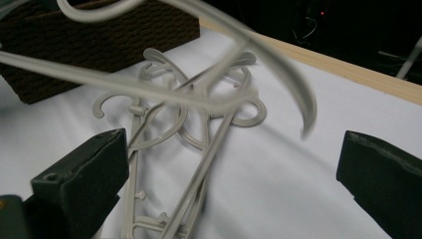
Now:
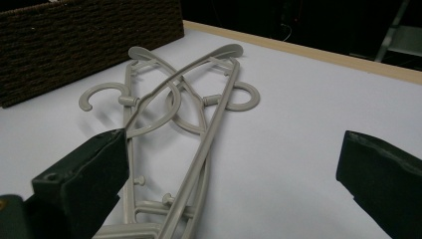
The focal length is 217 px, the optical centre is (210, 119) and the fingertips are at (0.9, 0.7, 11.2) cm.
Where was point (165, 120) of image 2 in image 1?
[171, 133]
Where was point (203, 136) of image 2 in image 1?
[205, 152]
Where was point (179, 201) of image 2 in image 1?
[174, 220]
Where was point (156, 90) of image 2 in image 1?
[165, 100]
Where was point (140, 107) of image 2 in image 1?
[148, 117]
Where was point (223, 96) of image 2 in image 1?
[230, 109]
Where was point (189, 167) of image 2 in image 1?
[188, 184]
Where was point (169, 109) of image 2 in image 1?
[176, 120]
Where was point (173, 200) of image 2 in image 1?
[168, 219]
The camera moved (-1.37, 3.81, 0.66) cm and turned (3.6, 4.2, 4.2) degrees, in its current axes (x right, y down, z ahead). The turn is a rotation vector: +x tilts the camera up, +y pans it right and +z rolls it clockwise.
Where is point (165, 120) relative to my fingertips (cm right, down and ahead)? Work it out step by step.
Match in image 1: (171, 133)
Lens distortion: small
Without the rotation = (171, 133) rotated by (-3.6, -4.2, -4.2) degrees = (156, 151)
Parallax in y = 151 - 120 = 31 px
Pixels from centre = 151 - 119 = 32 px
Depth = (focal length * move down - pixels from centre * move ahead) / parallax = (217 * 3.81 - 32 * 0.66) / 31 = (826.77 - 21.12) / 31 = 805.65 / 31 = 26.0 cm
Right of the camera = (x - centre x) * depth / focal length = (165 - 210) * 26.0 / 217 = -5.4 cm
Down from the camera = (y - centre y) * depth / focal length = (120 - 119) * 26.0 / 217 = 0.1 cm
Offset = (right, down, depth) - fingertips = (-5.4, 0.1, 26.0) - (0.9, 0.7, 11.2) = (-6.3, -0.6, 14.8) cm
Between the fingers? no
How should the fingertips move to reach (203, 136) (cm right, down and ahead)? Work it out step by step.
Match in image 1: (205, 152)
Lens distortion: small
Without the rotation = (205, 152) rotated by (-3.6, -4.2, -4.2) degrees = (192, 167)
Parallax in y = 167 - 136 = 31 px
Pixels from centre = 167 - 119 = 48 px
Depth = (focal length * move down - pixels from centre * move ahead) / parallax = (217 * 3.81 - 48 * 0.66) / 31 = (826.77 - 31.68) / 31 = 795.09 / 31 = 25.6 cm
Right of the camera = (x - centre x) * depth / focal length = (203 - 210) * 25.6 / 217 = -0.8 cm
Down from the camera = (y - centre y) * depth / focal length = (136 - 119) * 25.6 / 217 = 2.0 cm
Offset = (right, down, depth) - fingertips = (-0.8, 2.0, 25.6) - (0.9, 0.7, 11.2) = (-1.7, 1.3, 14.4) cm
Between the fingers? no
